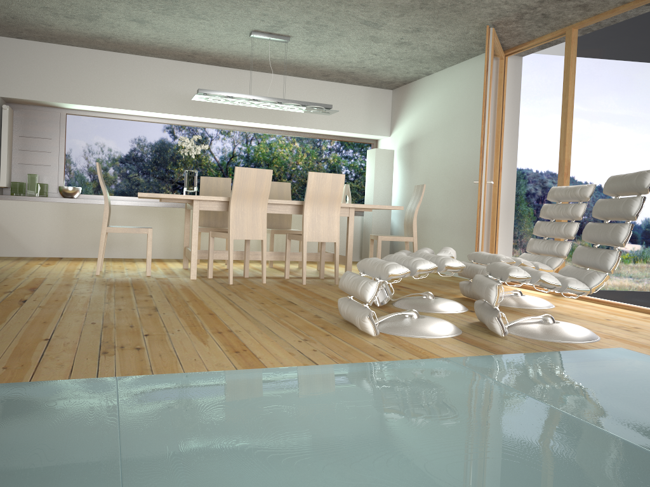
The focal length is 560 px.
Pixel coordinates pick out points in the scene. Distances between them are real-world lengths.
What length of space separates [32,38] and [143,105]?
1348 mm

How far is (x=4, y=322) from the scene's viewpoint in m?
2.95

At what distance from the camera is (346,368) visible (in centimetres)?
236

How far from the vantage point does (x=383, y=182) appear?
7523mm

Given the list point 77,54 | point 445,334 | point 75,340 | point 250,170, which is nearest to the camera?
point 75,340

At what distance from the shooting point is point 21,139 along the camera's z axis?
6671mm

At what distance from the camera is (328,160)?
815 cm

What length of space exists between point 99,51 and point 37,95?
0.87 m

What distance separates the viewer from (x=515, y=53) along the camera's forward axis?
585cm

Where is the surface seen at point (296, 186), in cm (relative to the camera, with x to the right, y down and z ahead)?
(-41, -57, 799)

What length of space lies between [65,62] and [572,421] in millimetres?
6507

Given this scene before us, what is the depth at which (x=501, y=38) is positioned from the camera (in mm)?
5529

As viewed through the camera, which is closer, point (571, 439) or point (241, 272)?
point (571, 439)

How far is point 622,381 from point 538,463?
1.08 m

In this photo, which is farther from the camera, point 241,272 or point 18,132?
point 18,132

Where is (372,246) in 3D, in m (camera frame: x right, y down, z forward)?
(0.54, 0.22, 6.37)

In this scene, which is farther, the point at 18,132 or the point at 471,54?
the point at 18,132

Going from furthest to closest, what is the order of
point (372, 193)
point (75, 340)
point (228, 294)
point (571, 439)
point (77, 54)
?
point (372, 193) → point (77, 54) → point (228, 294) → point (75, 340) → point (571, 439)

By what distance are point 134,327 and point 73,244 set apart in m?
4.11

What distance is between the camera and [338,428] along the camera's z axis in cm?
169

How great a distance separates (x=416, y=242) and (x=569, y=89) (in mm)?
2122

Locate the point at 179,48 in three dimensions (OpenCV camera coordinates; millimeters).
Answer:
(-1647, -2025, 6389)

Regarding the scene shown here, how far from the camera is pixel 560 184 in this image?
513 centimetres
